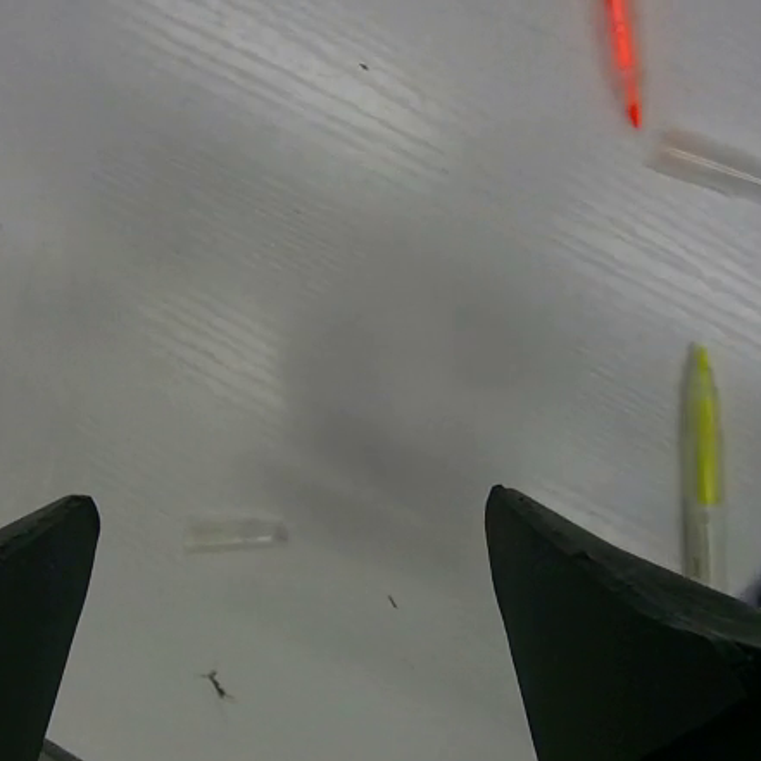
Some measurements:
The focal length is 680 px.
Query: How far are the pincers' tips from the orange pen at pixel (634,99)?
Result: approx. 14.2 cm
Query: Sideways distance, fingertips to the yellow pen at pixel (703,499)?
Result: 12.3 cm to the right
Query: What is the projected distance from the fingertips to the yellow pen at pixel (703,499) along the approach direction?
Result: approx. 3.1 cm
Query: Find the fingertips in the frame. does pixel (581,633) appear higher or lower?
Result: lower
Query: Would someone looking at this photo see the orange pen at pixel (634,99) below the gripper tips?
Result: no
